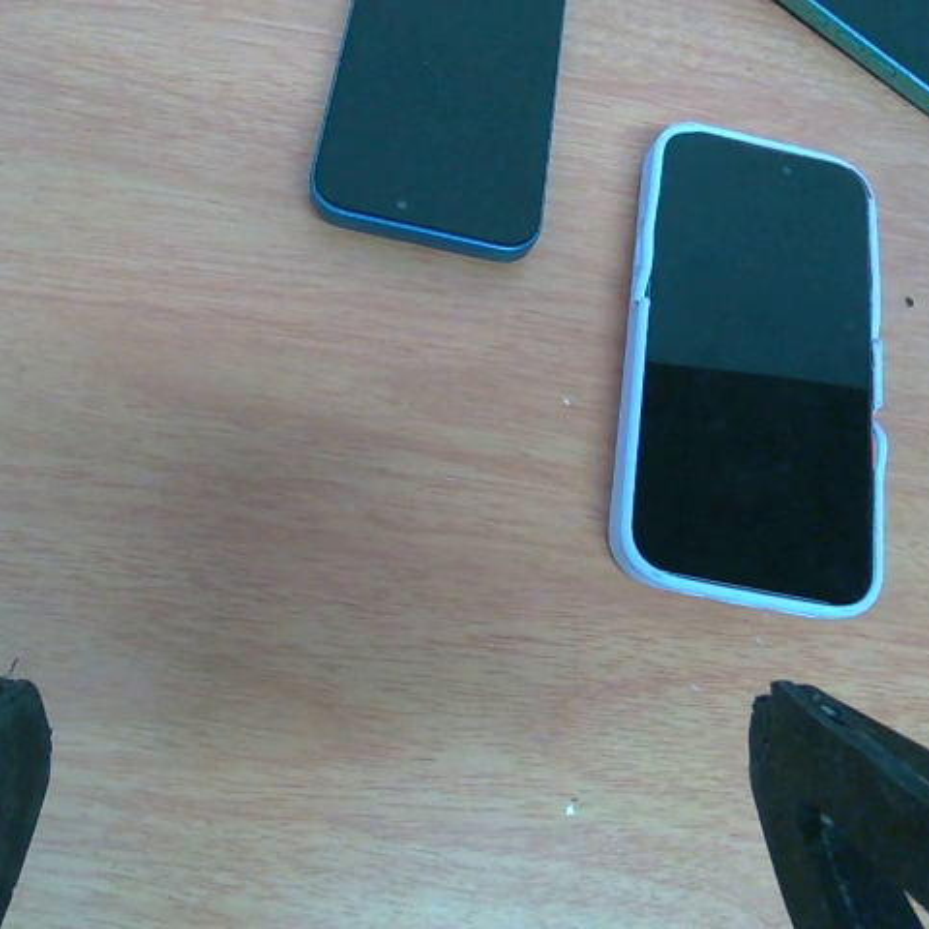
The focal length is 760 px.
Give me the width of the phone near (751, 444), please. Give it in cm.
7.9

